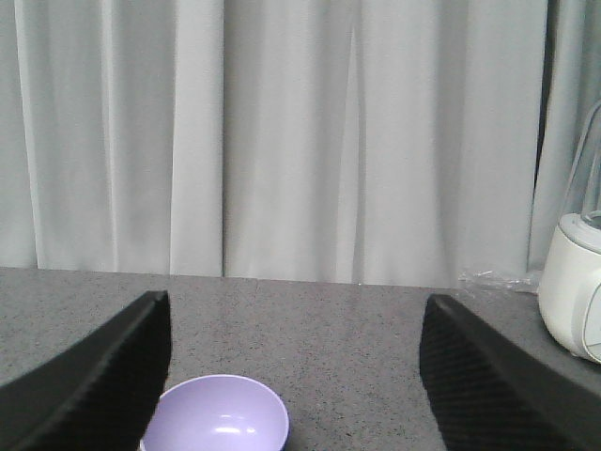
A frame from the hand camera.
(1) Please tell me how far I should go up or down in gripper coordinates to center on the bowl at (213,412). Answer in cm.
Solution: Shift 30.1 centimeters down.
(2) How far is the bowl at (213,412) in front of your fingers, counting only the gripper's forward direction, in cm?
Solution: Roughly 27.7 centimeters.
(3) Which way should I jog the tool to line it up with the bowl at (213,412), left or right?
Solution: Left, I think.
